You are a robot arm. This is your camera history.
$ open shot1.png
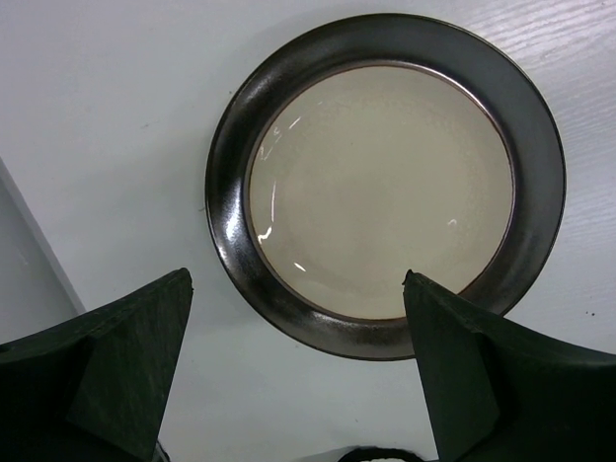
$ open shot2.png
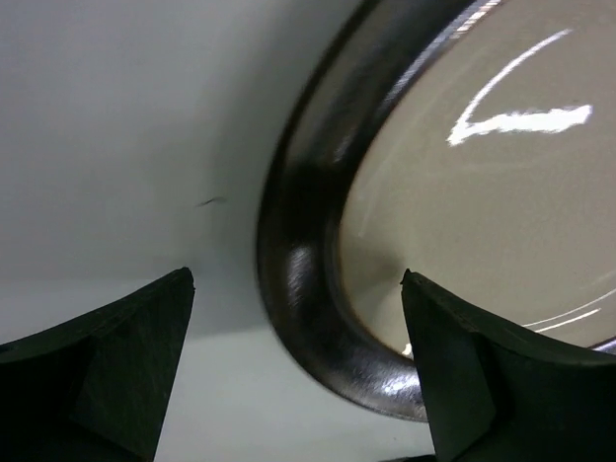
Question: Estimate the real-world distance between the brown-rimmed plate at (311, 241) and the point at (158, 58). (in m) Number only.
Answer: 0.07

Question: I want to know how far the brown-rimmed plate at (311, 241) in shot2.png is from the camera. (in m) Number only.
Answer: 0.12

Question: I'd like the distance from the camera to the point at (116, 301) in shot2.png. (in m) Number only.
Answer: 0.11

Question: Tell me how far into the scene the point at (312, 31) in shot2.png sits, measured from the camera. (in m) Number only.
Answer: 0.10

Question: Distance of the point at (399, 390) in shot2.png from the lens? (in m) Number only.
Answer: 0.17

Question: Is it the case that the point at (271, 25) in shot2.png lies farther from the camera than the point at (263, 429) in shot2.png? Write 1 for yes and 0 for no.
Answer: 0

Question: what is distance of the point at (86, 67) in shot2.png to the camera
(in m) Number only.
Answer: 0.10

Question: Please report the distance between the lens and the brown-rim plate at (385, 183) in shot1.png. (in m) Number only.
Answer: 0.27

